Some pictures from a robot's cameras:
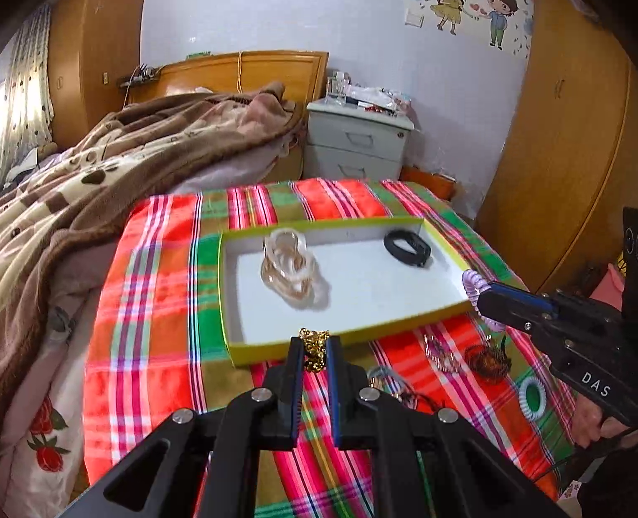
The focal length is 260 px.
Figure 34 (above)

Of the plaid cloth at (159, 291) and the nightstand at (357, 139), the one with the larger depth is the nightstand.
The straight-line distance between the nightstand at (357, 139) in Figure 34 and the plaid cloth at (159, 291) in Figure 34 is 881 mm.
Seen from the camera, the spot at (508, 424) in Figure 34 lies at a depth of 162 mm.
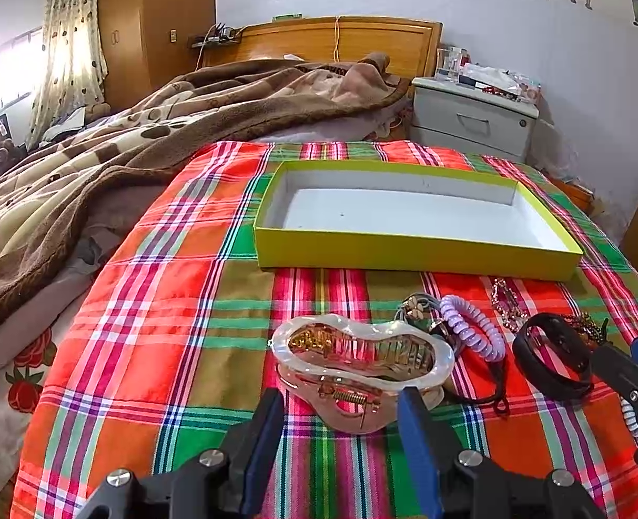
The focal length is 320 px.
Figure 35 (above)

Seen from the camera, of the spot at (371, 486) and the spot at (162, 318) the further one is the spot at (162, 318).
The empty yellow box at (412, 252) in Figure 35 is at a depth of 228 mm.
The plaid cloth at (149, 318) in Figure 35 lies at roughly 207 mm from the camera.
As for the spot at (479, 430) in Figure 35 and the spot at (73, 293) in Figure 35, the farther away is the spot at (73, 293) in Figure 35.
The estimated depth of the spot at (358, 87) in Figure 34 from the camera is 981 mm.
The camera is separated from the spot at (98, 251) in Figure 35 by 419 mm.
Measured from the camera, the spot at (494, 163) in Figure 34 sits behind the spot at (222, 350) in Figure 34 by 963 mm.
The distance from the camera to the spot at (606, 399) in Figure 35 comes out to 140 mm.
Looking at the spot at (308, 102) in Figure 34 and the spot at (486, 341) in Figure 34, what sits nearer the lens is the spot at (486, 341) in Figure 34.
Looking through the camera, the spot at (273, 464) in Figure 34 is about 139 mm away.
